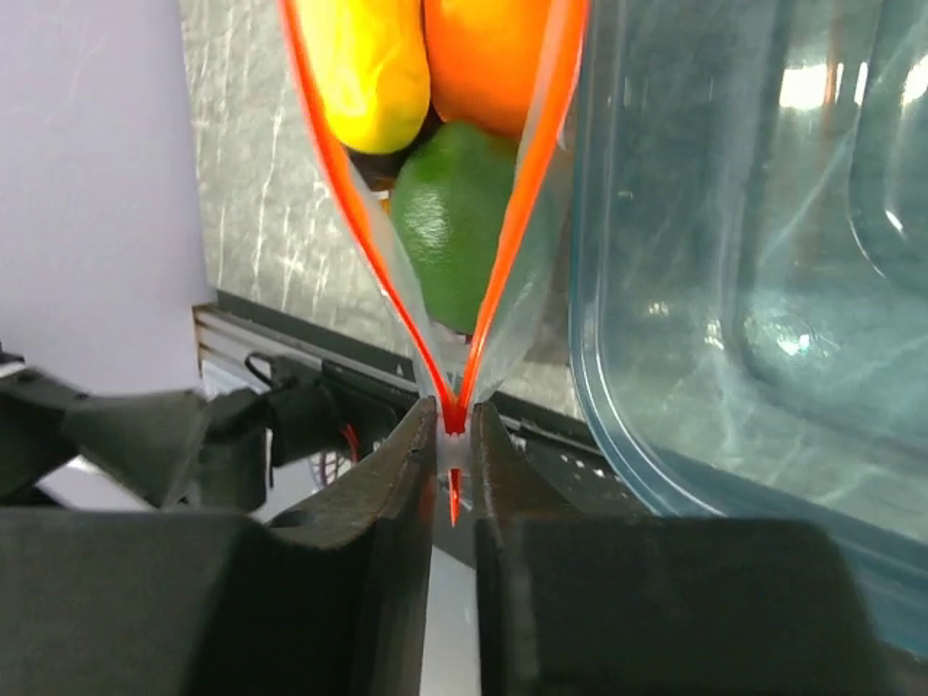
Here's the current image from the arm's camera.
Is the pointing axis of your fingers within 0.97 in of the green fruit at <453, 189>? Yes.
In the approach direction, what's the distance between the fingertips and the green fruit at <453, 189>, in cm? 8.6
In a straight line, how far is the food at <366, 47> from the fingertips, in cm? 11.6
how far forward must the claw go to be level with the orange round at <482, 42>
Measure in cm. 11.9
